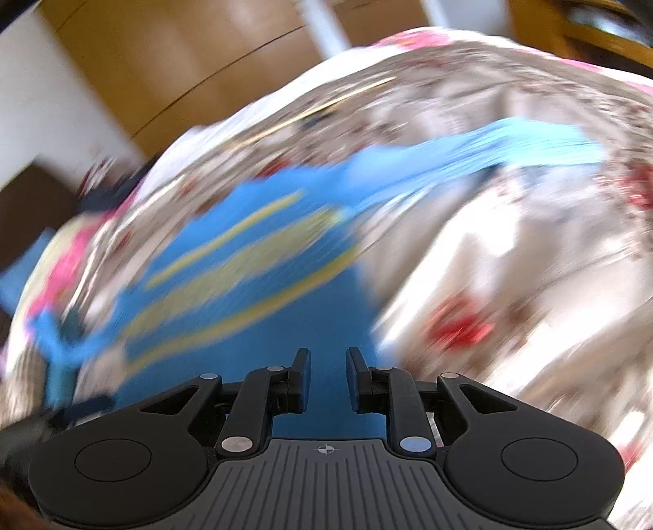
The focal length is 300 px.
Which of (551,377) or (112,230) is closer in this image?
(551,377)

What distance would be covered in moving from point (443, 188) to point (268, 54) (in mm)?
2172

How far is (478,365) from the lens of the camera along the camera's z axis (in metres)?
0.15

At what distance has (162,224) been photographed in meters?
0.65

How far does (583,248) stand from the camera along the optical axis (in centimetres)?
16.3

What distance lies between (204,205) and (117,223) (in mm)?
560

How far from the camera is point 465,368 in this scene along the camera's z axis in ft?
0.52

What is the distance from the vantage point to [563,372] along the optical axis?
5.06 inches

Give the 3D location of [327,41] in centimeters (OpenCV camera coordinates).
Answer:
(-0.1, -188.2, 183.9)

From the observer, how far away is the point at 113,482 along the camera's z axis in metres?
0.04

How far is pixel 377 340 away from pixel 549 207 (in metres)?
0.20

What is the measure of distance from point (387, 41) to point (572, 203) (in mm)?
1151

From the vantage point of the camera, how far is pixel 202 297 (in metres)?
0.35

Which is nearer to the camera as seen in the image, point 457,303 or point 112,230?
point 457,303

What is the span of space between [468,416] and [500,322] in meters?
0.12

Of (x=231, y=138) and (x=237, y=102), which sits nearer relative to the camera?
(x=231, y=138)

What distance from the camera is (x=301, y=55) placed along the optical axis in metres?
1.76

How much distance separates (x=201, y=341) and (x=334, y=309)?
15.4 cm

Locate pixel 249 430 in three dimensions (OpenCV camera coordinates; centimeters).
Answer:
(-1.7, 3.3, 6.1)

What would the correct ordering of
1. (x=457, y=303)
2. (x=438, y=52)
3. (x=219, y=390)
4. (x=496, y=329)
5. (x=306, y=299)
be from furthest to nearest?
(x=438, y=52), (x=306, y=299), (x=457, y=303), (x=496, y=329), (x=219, y=390)

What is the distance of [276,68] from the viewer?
1803mm

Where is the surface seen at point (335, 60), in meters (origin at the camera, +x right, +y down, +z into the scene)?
(0.029, -0.849, 0.939)

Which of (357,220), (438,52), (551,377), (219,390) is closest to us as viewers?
(219,390)
